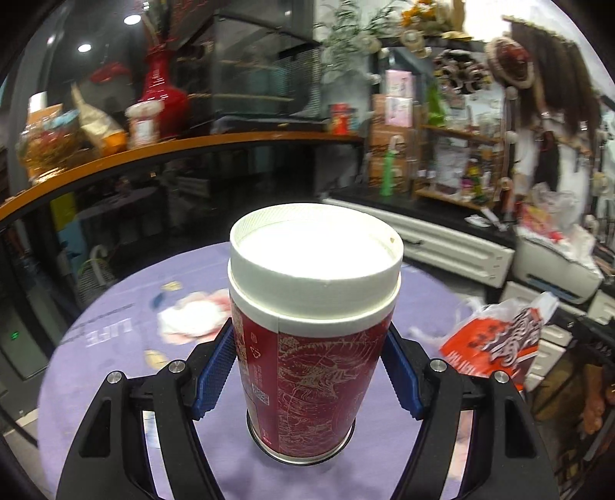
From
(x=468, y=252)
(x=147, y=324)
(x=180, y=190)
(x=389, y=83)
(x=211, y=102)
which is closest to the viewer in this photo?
(x=147, y=324)

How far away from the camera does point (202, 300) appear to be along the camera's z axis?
0.390 metres

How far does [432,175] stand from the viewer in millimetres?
900

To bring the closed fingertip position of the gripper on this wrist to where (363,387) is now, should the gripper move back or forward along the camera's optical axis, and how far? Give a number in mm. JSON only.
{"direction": "back", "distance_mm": 35}

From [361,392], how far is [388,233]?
7.4 cm

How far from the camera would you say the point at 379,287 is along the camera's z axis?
2.81 inches

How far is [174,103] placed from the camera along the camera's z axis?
60.3cm

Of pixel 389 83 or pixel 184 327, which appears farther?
pixel 389 83

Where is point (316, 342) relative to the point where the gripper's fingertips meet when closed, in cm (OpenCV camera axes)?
(0.3, -0.8, -6.0)

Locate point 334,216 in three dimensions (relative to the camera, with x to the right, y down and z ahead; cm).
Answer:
(1.2, -1.9, 10.6)

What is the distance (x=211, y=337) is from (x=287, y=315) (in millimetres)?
299

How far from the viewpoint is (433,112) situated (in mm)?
715

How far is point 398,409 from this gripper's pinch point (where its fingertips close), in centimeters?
19.1

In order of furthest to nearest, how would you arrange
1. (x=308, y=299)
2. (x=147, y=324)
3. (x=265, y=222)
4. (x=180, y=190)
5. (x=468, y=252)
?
(x=180, y=190) > (x=468, y=252) > (x=147, y=324) > (x=265, y=222) > (x=308, y=299)

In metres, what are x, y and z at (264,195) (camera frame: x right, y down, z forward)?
(-0.314, -0.447, 1.635)

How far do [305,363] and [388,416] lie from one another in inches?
8.37

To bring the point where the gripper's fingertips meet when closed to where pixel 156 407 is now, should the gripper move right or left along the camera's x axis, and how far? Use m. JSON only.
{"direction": "left", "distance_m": 0.046}

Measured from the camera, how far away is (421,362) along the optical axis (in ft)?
0.247

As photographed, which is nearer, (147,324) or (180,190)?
(147,324)

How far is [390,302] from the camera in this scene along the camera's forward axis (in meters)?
0.077

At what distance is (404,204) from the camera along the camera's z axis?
842 mm

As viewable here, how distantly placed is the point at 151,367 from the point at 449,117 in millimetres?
1200

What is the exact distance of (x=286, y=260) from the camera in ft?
0.239

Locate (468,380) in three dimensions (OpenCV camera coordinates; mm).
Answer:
(59, 45, 64)

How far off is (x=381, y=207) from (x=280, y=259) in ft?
2.825

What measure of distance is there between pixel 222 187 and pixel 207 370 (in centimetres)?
169.5

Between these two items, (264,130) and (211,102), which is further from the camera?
(264,130)
